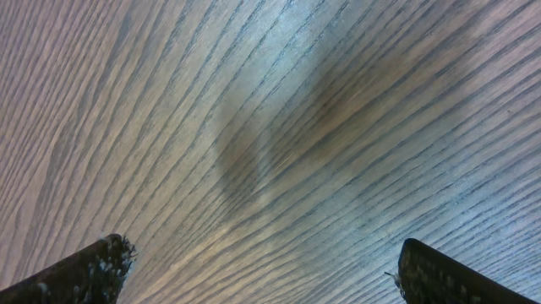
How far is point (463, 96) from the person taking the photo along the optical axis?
125 mm

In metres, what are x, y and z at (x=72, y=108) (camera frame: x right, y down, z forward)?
(-0.129, -0.028, 0.179)

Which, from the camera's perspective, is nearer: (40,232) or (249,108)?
(249,108)

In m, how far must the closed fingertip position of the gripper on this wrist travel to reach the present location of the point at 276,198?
0.07

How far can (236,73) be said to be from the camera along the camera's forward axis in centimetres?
14.6

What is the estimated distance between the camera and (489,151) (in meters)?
0.13

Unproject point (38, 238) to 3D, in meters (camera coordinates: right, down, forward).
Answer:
(-0.195, 0.075, 0.231)

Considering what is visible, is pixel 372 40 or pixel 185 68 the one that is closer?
pixel 372 40

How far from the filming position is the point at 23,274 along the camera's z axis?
252 millimetres

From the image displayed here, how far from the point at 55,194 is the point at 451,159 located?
267 mm

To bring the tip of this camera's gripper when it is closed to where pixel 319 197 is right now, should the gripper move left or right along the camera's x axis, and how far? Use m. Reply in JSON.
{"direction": "right", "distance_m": 0.029}

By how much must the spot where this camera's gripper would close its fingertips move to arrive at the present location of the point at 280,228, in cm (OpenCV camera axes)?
(0.8, 1.3, 7.6)

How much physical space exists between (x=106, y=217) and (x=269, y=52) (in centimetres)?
16.9

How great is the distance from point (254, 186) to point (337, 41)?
9.1 centimetres

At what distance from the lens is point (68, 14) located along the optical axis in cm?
15.8

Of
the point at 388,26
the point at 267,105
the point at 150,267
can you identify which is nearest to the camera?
the point at 388,26

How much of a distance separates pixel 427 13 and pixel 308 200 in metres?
0.11

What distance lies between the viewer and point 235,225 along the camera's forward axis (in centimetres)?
17.7

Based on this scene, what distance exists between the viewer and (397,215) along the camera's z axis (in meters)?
0.15

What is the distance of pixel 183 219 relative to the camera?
186mm

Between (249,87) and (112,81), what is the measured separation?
0.285ft

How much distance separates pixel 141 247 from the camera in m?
0.20

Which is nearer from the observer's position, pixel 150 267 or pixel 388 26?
pixel 388 26

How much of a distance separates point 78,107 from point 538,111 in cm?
25.0

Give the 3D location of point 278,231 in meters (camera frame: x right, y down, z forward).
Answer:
(0.007, 0.051, 0.171)

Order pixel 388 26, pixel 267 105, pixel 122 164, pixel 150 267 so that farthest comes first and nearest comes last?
1. pixel 150 267
2. pixel 122 164
3. pixel 267 105
4. pixel 388 26

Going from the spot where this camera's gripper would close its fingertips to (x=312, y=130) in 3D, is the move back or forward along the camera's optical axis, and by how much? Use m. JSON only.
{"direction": "forward", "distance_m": 0.051}
